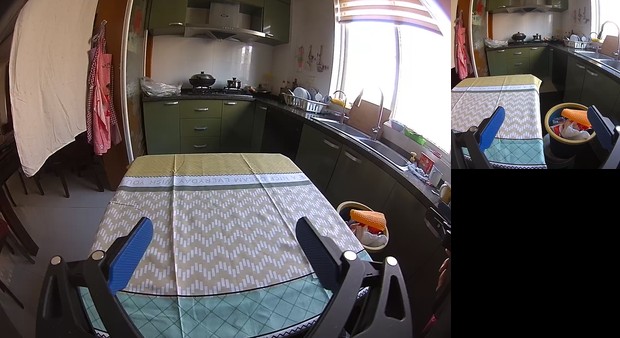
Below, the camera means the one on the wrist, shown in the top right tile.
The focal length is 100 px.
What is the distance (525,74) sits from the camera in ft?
7.026

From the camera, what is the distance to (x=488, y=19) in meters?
1.750

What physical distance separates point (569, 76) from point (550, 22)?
176.5 centimetres

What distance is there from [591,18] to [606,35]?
18.18 inches

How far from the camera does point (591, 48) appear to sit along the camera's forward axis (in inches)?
53.08

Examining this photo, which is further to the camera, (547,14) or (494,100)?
(547,14)

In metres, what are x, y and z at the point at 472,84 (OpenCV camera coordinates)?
(-0.434, 0.007, 0.592)

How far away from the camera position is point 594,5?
108.6cm

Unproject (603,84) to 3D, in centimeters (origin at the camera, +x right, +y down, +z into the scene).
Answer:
(46.5, 0.2, 58.6)

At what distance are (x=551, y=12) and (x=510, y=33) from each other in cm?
116.4

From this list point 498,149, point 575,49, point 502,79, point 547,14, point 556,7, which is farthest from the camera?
point 547,14

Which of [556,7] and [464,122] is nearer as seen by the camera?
[464,122]

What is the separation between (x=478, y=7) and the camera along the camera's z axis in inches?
45.57

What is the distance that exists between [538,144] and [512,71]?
194.1 centimetres

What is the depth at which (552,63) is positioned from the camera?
6.019ft

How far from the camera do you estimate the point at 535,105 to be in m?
0.410

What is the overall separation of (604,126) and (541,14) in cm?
264.8

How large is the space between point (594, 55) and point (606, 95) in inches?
29.31

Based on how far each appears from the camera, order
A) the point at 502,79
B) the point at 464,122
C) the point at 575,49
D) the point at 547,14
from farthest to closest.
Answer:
the point at 547,14 > the point at 575,49 > the point at 502,79 > the point at 464,122

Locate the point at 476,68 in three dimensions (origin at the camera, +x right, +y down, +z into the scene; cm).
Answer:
(-97.6, -25.3, 146.3)

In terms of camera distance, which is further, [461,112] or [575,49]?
[575,49]

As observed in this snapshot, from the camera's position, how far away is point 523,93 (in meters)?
0.495

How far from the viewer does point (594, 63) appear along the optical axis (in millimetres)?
683
